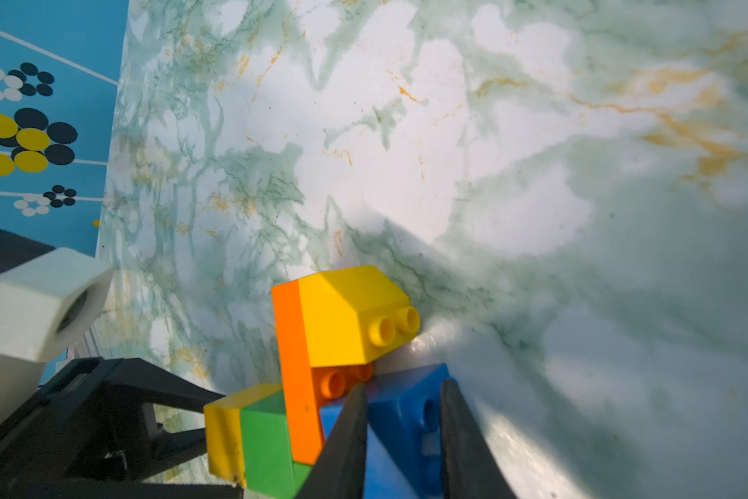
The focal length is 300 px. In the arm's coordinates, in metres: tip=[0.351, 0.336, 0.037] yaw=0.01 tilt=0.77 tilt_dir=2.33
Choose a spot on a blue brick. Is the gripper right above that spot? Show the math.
Blue brick: pixel (405, 413)
Going straight down, the gripper lands at: (396, 400)
Error right in the image ≈ 0.006 m
Error up in the image ≈ 0.000 m
Image right, in the arm's axes = (cos(yaw), sin(yaw)) = (cos(0.01), sin(0.01)) = (1.000, 0.010)
Image up, in the arm's axes = (-sin(yaw), cos(yaw)) = (-0.010, 1.000)
Move = error right × image right + error up × image up = 0.006 × (1.000, 0.010) + 0.000 × (-0.010, 1.000) = (0.006, 0.000) m
New position = tip + move = (0.351, 0.336) + (0.006, 0.000) = (0.357, 0.336) m
Distance to move = √(0.006² + 0.000²) = 0.006 m
Lined up (within 0.02 m)? 0.006 < 0.02, so yes
